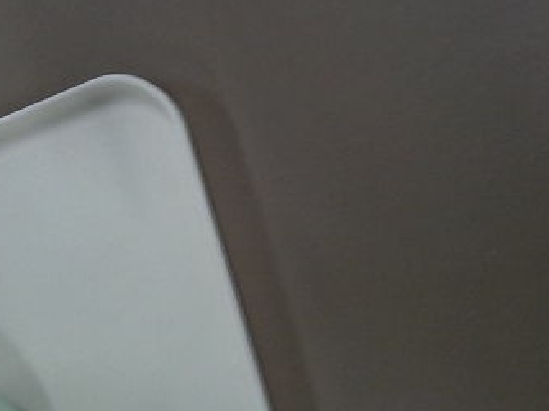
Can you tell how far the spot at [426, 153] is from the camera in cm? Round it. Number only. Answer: 30
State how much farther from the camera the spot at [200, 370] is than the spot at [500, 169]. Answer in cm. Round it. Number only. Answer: 5
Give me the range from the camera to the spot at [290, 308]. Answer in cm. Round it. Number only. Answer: 32
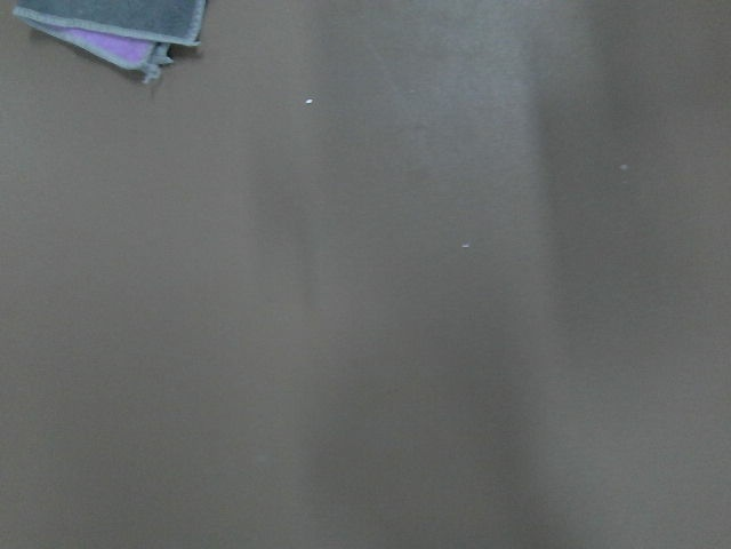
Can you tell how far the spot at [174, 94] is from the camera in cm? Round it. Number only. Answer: 34
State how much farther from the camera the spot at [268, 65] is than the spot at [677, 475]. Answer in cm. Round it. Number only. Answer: 6
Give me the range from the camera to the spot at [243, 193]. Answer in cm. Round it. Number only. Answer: 33
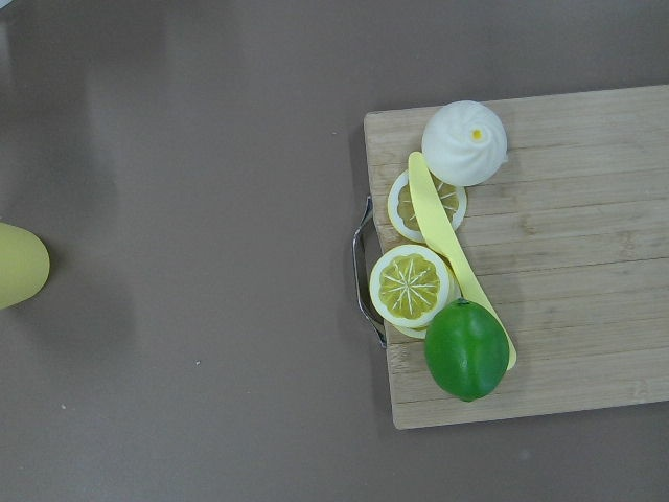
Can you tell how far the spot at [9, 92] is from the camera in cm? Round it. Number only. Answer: 38
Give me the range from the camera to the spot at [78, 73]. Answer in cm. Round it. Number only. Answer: 38
